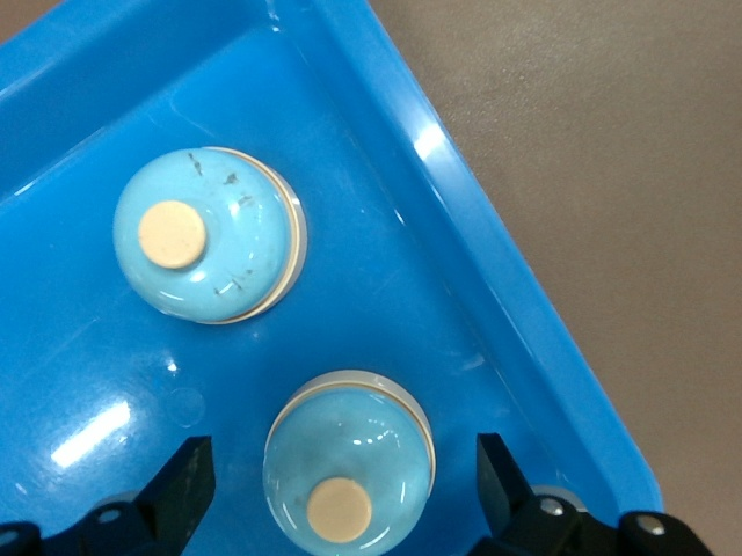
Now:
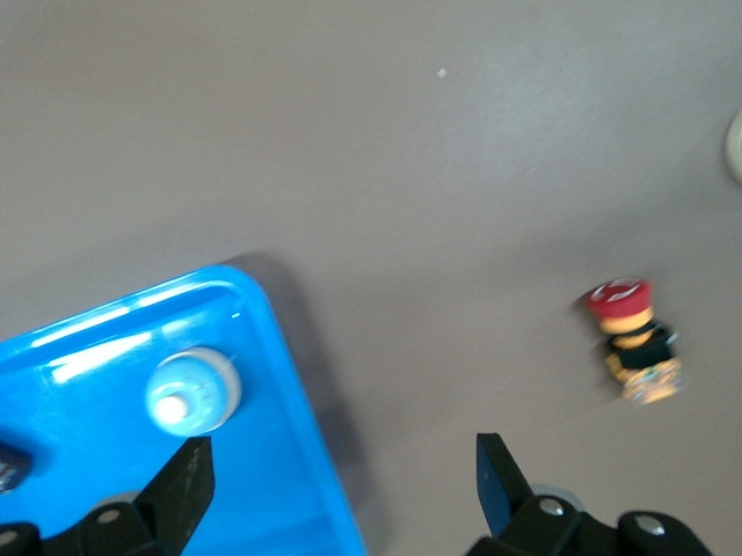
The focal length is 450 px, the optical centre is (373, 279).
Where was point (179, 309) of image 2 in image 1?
[165, 80]
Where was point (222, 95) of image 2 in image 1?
out of view
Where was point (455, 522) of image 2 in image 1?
out of view
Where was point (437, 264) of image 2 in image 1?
out of view
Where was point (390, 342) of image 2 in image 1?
[584, 55]
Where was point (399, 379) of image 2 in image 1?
[616, 126]
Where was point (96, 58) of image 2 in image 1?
out of view
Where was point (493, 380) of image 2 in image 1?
out of view
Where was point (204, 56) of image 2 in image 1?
out of view
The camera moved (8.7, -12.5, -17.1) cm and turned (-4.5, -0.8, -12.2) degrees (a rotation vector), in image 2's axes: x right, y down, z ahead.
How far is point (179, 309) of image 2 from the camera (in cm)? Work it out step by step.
Same point in image 1: (165, 80)
Lens distortion: small
Corrected for the turn = (165, 80) rotated by (4.5, 0.8, 12.2) degrees = (216, -3)
Parallax in y = -3 - 309 = -312 px
Pixels from centre = -3 - 279 = -282 px
Depth = (focal length × move down - pixels from centre × move ahead) / parallax = (450 × (-12.5) - (-282) × (-17.1)) / (-312) = (-5625 - 4822.2) / (-312) = -10447.2 / (-312) = 33.5 cm
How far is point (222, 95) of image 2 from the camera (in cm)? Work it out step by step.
Same point in image 1: out of view, so can't triangulate
Depth by eye ≈ 31.7 cm
